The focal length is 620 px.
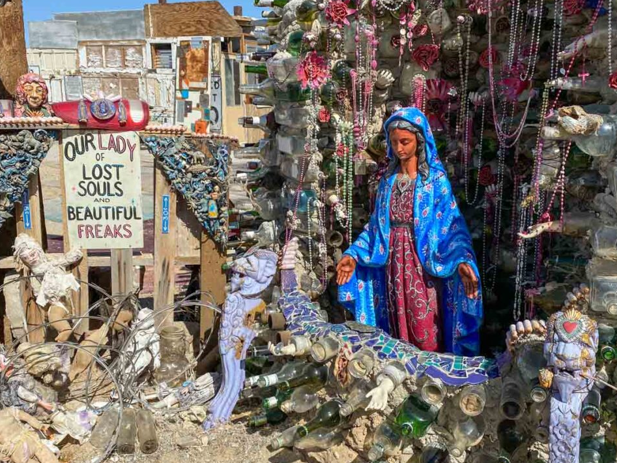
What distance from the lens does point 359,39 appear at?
15.8 ft

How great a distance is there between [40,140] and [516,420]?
4570 millimetres

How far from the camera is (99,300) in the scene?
17.6 feet

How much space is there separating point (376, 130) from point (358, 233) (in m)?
0.95

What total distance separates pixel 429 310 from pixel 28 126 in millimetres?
3866

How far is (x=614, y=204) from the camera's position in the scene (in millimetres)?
3358

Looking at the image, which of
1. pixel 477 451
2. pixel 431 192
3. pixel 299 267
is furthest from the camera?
pixel 299 267

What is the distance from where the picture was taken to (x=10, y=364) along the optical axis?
492cm

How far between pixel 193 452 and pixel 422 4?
389 cm

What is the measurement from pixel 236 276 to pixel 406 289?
1.50 meters

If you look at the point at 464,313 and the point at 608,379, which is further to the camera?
the point at 464,313

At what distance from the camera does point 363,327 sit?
458 cm

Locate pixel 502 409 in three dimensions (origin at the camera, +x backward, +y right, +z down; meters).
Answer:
(-3.61, 1.13, 1.04)

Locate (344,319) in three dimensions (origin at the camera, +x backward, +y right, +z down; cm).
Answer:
(-551, 33, 79)

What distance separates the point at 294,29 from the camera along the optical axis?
5.18 metres

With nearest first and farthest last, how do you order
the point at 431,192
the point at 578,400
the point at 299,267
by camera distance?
the point at 578,400
the point at 431,192
the point at 299,267

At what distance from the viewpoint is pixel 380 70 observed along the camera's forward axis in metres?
5.01

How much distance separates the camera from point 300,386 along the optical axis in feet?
14.8

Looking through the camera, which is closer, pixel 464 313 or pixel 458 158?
pixel 464 313

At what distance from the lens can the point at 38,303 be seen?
18.4ft

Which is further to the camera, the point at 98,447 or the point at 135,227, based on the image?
the point at 135,227

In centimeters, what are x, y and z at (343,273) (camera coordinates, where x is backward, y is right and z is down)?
(-485, 28, 33)

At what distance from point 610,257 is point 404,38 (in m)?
2.33
